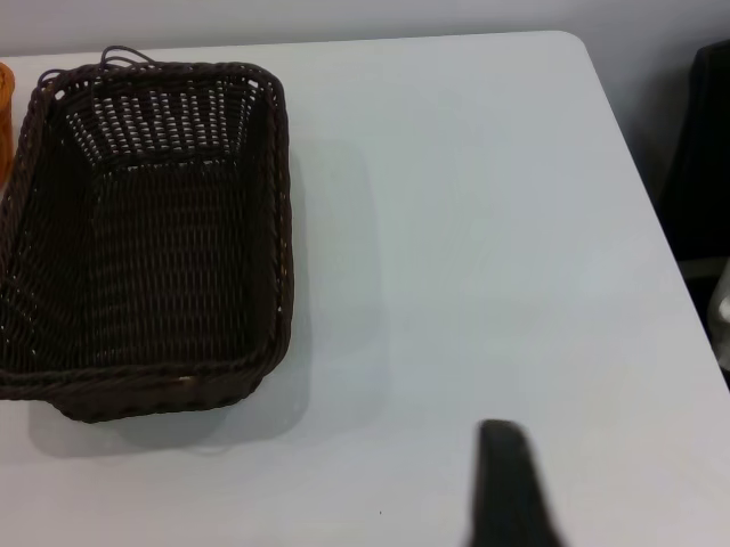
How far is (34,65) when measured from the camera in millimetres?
750

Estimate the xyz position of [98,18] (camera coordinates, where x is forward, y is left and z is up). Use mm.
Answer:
(749, 278, 279)

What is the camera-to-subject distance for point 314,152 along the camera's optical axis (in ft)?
2.136

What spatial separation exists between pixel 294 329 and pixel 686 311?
0.307 m

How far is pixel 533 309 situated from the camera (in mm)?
551

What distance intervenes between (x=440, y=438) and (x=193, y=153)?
347 millimetres

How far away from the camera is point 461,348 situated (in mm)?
532

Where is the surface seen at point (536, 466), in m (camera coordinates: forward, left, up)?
(0.479, -0.122, -0.129)

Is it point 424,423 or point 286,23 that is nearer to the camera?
point 424,423

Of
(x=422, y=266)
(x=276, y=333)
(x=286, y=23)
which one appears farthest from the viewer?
(x=286, y=23)

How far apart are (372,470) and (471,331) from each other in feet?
0.442

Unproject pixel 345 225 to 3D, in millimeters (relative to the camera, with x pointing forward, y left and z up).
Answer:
(602, 12, 47)

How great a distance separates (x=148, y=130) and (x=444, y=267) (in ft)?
0.957

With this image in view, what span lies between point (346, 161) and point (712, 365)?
1.141ft

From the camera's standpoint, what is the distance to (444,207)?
610mm

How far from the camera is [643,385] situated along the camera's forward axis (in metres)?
0.513

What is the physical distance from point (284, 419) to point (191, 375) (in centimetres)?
10.0

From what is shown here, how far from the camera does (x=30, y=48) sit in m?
0.769

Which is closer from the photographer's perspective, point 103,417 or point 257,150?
point 103,417

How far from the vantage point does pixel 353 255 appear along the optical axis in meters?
0.584

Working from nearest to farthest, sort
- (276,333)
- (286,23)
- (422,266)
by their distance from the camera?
(276,333), (422,266), (286,23)

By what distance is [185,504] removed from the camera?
1.549 ft

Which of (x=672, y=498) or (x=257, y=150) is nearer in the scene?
(x=672, y=498)
